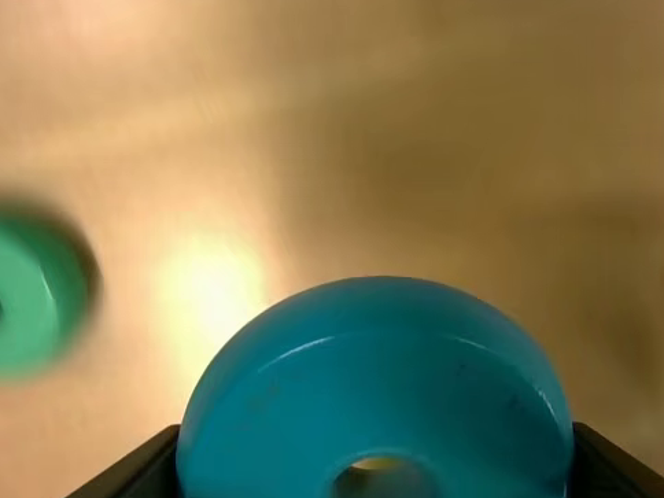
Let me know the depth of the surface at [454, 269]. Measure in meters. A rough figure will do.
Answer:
Depth: 0.20 meters.
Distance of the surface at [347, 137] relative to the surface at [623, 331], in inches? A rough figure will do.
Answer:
Looks like 5 inches.
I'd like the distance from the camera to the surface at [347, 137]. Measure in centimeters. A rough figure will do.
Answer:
It's 19 centimeters away.
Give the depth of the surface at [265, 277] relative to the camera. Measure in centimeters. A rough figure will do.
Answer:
It's roughly 20 centimeters from the lens.
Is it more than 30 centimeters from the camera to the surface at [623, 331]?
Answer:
no
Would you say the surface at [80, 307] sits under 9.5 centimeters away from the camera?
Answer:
no
